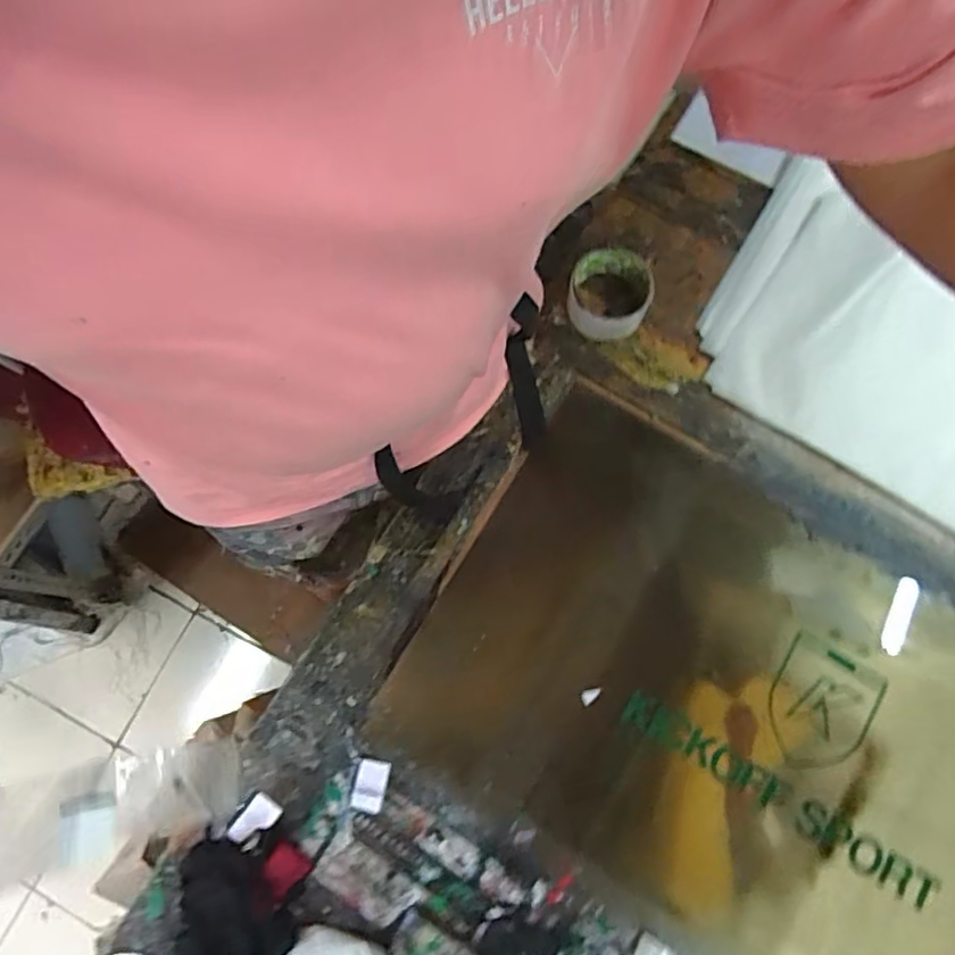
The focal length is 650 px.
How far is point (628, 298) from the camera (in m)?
0.649
